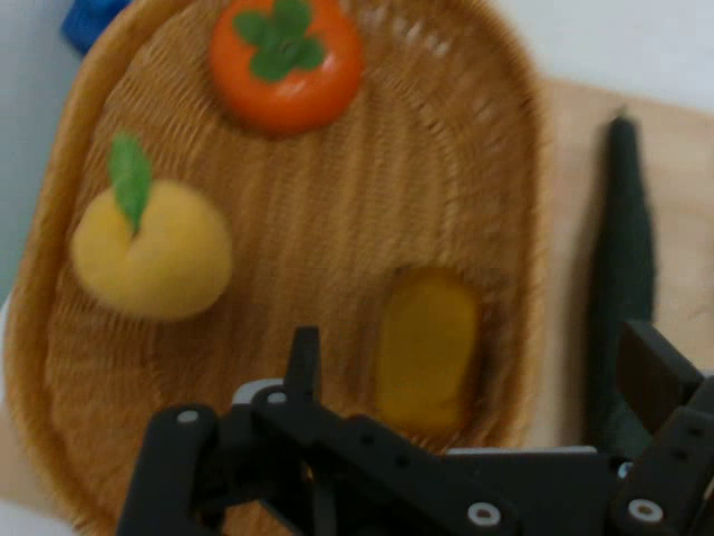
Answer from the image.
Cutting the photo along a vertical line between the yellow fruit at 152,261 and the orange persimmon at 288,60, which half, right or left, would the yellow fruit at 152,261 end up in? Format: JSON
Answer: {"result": "left"}
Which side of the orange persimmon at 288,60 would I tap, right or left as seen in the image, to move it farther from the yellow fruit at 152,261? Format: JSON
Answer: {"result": "left"}
